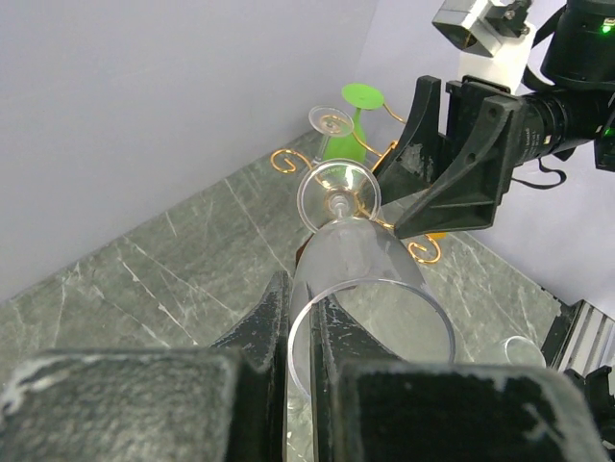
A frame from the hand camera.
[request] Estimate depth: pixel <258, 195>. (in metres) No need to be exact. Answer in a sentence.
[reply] The camera is separated from pixel <258, 195> by 0.81 metres.
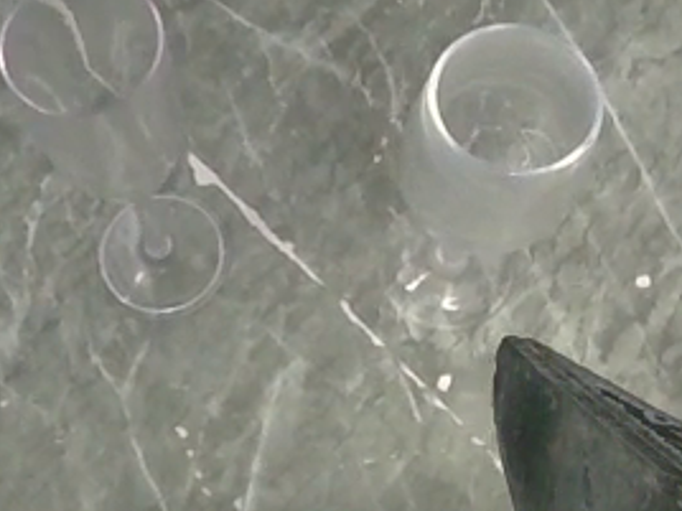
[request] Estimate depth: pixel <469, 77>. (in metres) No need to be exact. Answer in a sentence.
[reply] The camera is separated from pixel <469, 77> by 0.36 metres.
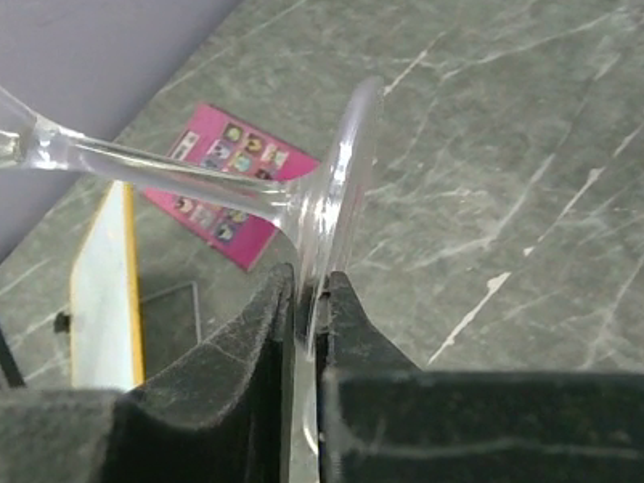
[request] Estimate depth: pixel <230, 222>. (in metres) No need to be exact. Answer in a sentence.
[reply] The camera is separated from pixel <230, 222> by 0.66 metres.
